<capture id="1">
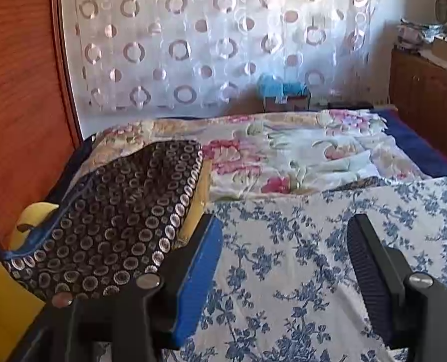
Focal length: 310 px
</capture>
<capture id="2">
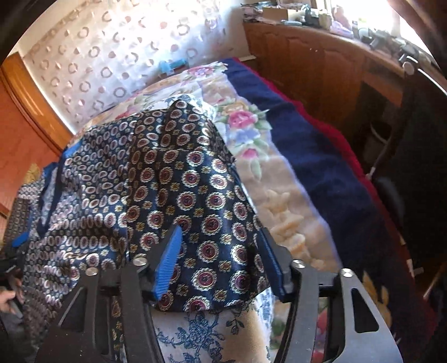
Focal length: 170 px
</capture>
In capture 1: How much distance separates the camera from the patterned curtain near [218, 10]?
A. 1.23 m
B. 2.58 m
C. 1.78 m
C. 1.78 m
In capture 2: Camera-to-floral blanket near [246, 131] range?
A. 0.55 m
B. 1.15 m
A. 0.55 m
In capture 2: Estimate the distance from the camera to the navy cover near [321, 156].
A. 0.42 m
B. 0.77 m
A. 0.42 m
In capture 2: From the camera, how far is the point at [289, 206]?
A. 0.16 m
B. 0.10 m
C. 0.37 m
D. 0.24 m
C. 0.37 m
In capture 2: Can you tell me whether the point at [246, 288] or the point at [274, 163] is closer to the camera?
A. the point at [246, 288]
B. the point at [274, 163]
A. the point at [246, 288]
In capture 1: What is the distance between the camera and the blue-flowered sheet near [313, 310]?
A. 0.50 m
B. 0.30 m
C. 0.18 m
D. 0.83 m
B. 0.30 m
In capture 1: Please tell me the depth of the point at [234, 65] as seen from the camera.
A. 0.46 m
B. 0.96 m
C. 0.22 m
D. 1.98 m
D. 1.98 m
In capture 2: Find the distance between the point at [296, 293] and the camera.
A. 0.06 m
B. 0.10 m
A. 0.06 m
